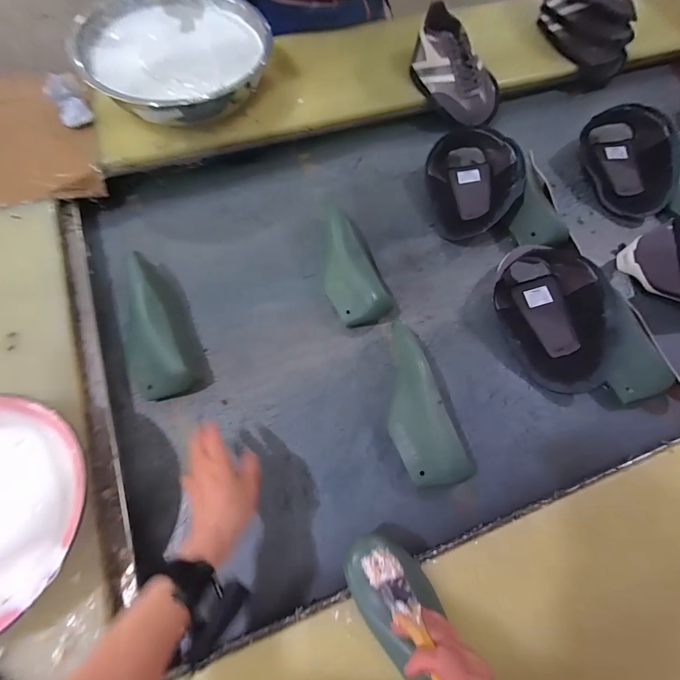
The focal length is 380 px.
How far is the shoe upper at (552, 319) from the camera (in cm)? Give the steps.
Endpoints: (553, 247), (553, 392)
True span: about 23.9 cm
Apparent span = 392 - 247 = 145 px
Depth = focal length * true span / apparent span = 380 * 23.9 / 145 = 62.6 cm
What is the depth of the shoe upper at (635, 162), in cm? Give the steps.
Endpoints: (630, 103), (630, 220)
True span: about 23.8 cm
Apparent span = 220 - 103 = 117 px
Depth = focal length * true span / apparent span = 380 * 23.8 / 117 = 77.3 cm
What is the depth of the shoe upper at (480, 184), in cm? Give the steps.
Endpoints: (466, 127), (466, 241)
True span: about 21.5 cm
Apparent span = 241 - 127 = 114 px
Depth = focal length * true span / apparent span = 380 * 21.5 / 114 = 71.7 cm
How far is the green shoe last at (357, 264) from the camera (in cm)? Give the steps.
Endpoints: (330, 210), (383, 318)
True span: about 20.7 cm
Apparent span = sqrt((383 - 330)^2 + (318 - 210)^2) = 120 px
Depth = focal length * true span / apparent span = 380 * 20.7 / 120 = 65.5 cm
